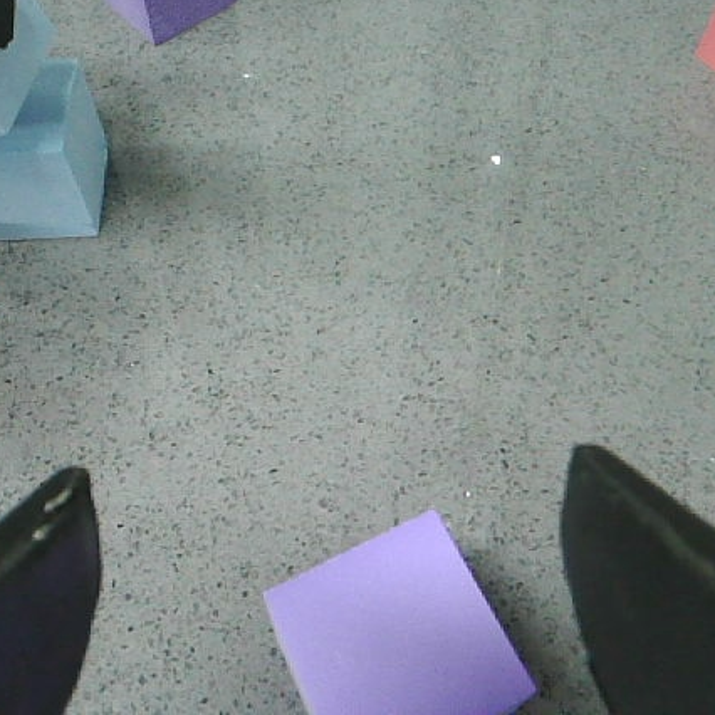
Prompt: If the smooth blue block at (31, 182) were nudged away from the picture's centre line, which way would it travel, left or right?
Response: left

Prompt: Is the smooth blue block at (31, 182) lost if only the right half of the frame is kept?
Response: yes

